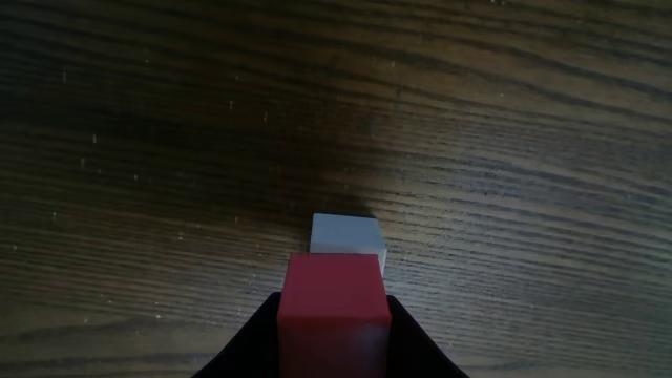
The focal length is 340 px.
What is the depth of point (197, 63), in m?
0.12
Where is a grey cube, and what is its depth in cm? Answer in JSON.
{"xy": [344, 233], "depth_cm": 12.4}
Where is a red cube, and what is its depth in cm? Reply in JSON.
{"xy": [333, 303], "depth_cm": 8.4}
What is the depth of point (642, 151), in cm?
13.1
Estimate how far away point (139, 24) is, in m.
0.12
